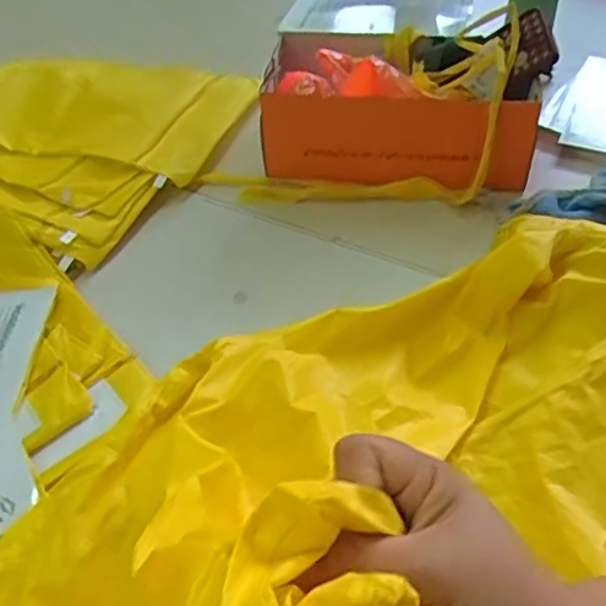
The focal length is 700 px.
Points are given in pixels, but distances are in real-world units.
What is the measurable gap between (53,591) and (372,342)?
315 millimetres

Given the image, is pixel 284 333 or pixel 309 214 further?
pixel 309 214

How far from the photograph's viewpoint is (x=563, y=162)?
0.858m

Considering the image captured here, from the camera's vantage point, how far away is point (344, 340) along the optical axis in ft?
2.017

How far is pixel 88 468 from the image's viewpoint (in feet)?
1.722

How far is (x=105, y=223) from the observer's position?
2.455ft

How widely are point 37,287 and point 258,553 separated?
1.742 ft

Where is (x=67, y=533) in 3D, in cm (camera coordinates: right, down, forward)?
(-16.3, 16.0, 49.2)

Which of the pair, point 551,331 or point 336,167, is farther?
point 336,167

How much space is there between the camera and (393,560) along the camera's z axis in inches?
9.77

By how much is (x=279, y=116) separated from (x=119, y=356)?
0.322 metres

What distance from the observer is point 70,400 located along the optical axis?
587mm

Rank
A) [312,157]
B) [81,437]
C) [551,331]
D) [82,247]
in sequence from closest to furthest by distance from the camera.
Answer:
[81,437], [551,331], [82,247], [312,157]

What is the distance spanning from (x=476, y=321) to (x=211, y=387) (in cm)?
24.8

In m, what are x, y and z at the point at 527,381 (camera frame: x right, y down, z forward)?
(0.199, 0.069, 0.614)

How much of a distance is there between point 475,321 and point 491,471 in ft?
0.495

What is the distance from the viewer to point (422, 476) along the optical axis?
0.881 ft

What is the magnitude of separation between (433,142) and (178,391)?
40.1 centimetres

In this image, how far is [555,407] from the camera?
1.803ft

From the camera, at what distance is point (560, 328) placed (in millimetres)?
633

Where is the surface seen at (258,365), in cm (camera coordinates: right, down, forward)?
(-3.6, 5.1, 57.1)

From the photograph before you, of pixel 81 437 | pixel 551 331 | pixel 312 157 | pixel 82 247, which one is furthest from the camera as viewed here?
pixel 312 157

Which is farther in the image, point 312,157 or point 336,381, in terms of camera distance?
point 312,157
